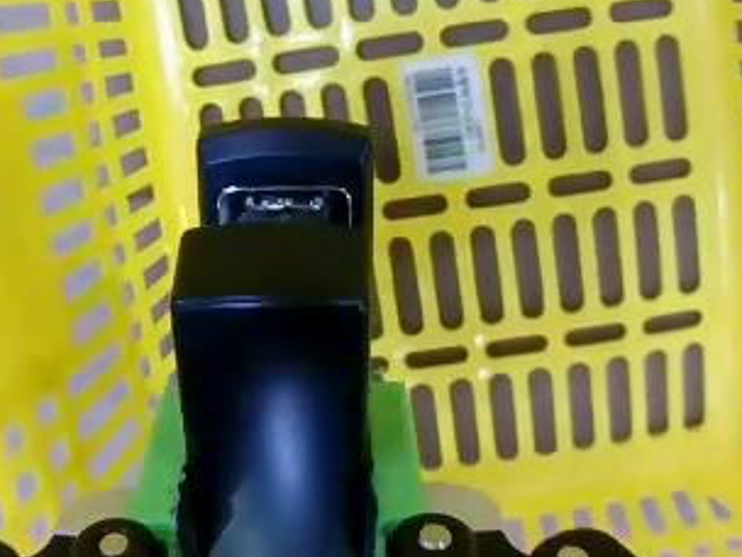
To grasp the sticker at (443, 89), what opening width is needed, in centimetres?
2.1 centimetres
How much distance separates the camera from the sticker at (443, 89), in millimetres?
253 millimetres
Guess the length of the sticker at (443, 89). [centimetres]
3.5 centimetres
